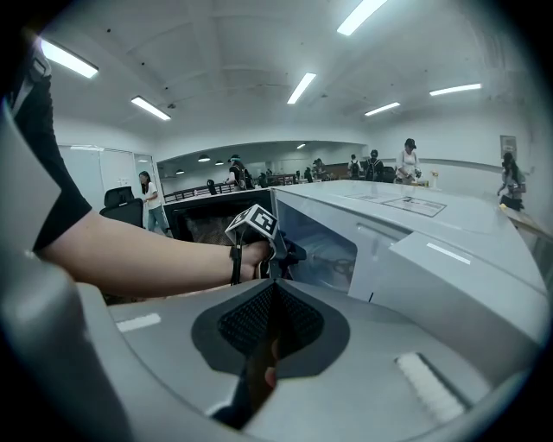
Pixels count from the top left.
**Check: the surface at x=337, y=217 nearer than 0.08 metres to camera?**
No

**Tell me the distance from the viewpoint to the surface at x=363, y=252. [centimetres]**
8.3 centimetres from the camera.

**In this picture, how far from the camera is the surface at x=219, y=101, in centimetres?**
That's 301.3 centimetres.

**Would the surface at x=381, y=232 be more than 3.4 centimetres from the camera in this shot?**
Yes

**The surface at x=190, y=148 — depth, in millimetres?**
It's 3455 millimetres away.

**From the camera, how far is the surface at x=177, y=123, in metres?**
It's about 2.969 metres away.

